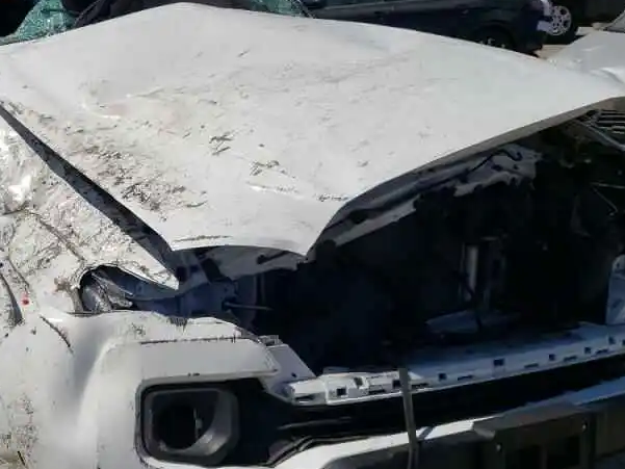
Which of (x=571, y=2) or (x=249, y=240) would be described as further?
(x=571, y=2)

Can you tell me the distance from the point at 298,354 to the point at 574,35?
17.7 metres

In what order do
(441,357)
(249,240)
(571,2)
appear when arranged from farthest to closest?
(571,2), (441,357), (249,240)

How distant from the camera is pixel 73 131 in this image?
2.73 m

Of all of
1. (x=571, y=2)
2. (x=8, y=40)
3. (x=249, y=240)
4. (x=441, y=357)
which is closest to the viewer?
(x=249, y=240)

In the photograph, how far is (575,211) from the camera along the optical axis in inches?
131

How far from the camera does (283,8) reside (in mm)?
4416

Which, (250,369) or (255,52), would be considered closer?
(250,369)

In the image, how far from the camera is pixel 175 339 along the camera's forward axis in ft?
7.69

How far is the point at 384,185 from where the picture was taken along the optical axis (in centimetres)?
256

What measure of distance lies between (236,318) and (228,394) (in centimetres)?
19

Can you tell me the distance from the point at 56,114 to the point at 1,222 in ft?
1.12

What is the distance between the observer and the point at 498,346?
2.91 meters

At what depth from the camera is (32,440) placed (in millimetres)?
2314

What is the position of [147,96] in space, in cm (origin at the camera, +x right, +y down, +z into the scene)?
(-42, -35, 289)

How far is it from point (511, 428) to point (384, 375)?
0.31 m

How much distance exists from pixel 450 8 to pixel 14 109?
35.1 feet

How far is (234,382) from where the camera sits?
242 cm

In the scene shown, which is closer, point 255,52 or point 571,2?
point 255,52

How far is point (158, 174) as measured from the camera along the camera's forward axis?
253 cm

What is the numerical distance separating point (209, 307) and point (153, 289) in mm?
139

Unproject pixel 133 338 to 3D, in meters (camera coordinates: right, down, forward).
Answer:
(-0.37, 0.21, 2.32)

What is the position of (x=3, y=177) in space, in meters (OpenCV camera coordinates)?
(-0.75, -0.14, 2.72)
